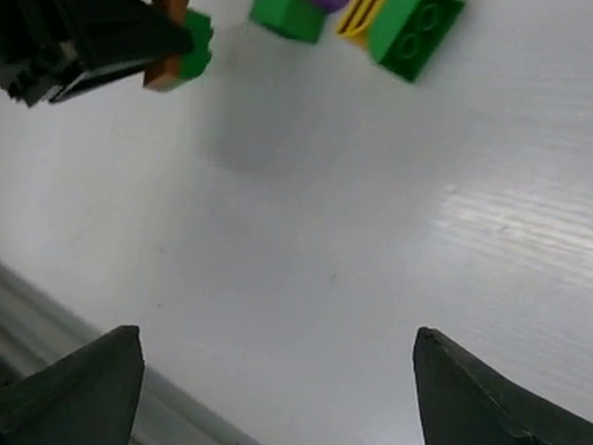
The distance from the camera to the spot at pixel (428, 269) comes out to thirty centimetres.
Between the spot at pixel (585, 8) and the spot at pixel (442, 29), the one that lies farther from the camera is the spot at pixel (442, 29).
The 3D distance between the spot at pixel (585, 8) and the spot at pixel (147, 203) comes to thirty-two centimetres.
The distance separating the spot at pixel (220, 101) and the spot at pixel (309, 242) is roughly thirteen centimetres.
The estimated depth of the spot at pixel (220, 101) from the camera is forty-three centimetres.
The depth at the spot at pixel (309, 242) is thirty-six centimetres.
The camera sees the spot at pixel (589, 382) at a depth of twenty-four centimetres.
